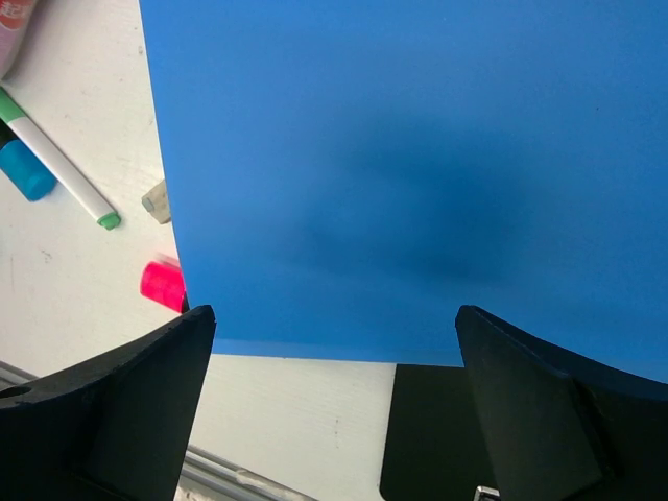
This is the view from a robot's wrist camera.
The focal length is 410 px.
How far ahead along the tool axis is the blue folder from the TCP in centimetres? Leave out the unit.
8.1
How far in the gripper's pointing direction does the white pen lie beyond the fingertips in centimetres? Leave out the unit.
16.6
gripper axis vs the blue folder: inside 1cm?
No
How far is the white pen displaced sideways from the gripper fingers in centimetres?
21.1 to the left
